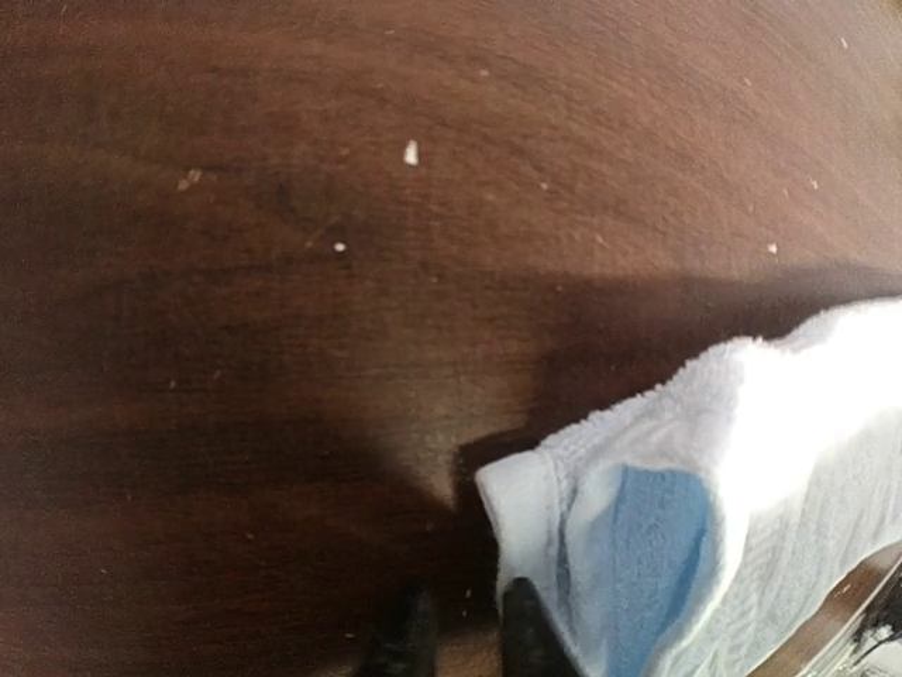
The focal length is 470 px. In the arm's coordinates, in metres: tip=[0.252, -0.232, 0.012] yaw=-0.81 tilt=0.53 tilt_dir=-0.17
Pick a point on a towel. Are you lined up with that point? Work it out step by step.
Towel: at (763, 487)
Spot straight below the gripper: (457, 584)
Error right in the image ≈ 0.095 m
Error up in the image ≈ 0.009 m
Image right, in the arm's axes = (cos(yaw), sin(yaw)) = (cos(-0.81), sin(-0.81)) = (0.689, -0.724)
Image up, in the arm's axes = (-sin(yaw), cos(yaw)) = (0.724, 0.689)
Move = error right × image right + error up × image up = 0.095 × (0.689, -0.724) + 0.009 × (0.724, 0.689) = (0.072, -0.063) m
Goal = tip + move = (0.252, -0.232) + (0.072, -0.063) = (0.324, -0.295) m
Length of the move = √(0.072² + (-0.063)²) = 0.096 m
Lined up (within 0.02 m)? 0.096 ≥ 0.02, so no
